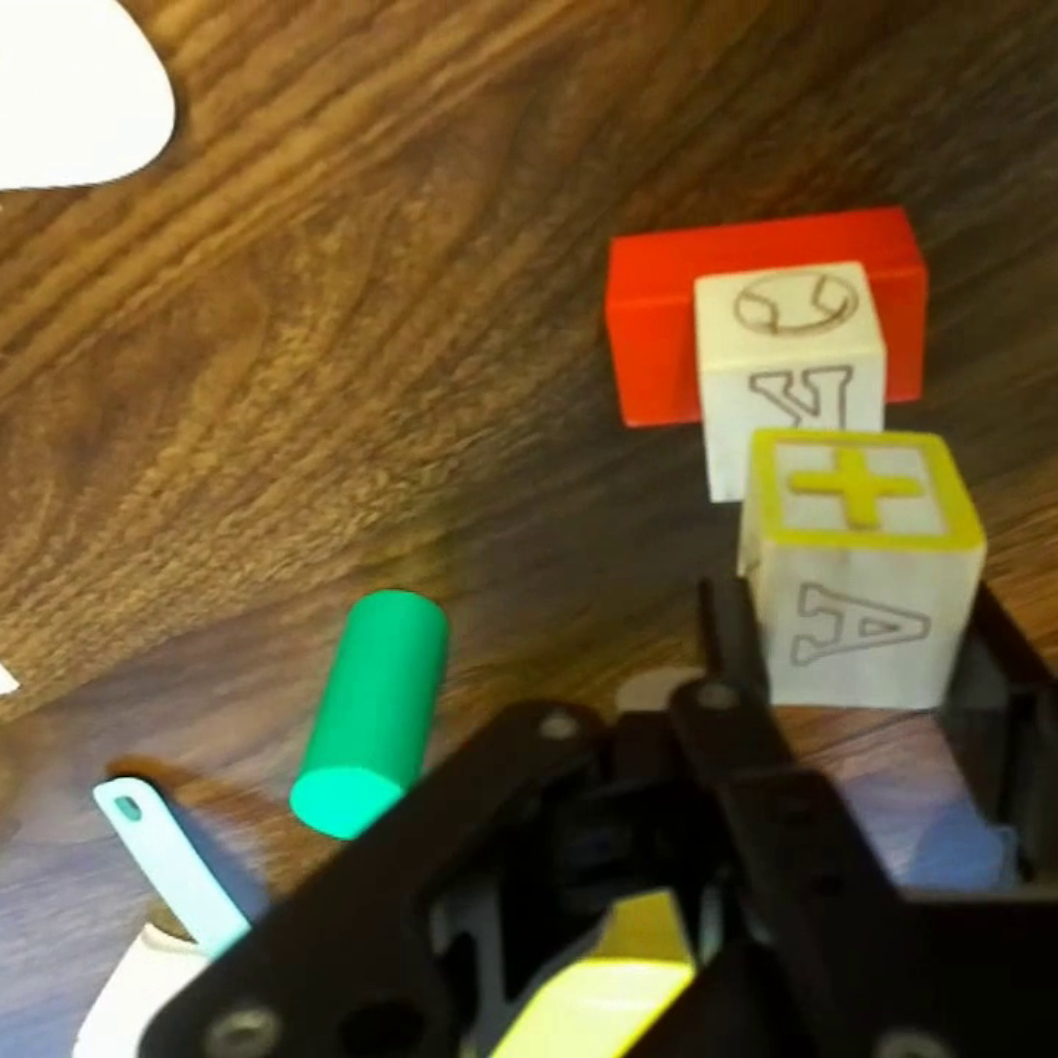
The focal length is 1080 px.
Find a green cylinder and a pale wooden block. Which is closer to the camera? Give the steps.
Green cylinder: at (363, 758), depth: about 24.9 cm
Pale wooden block: at (788, 332), depth: about 17.8 cm
Comparison: 17.8 < 24.9
Closer to the camera: pale wooden block
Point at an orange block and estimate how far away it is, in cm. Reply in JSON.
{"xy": [664, 259], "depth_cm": 21.1}
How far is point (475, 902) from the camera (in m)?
0.096
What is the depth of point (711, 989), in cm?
8.6
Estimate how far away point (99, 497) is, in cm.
27.2
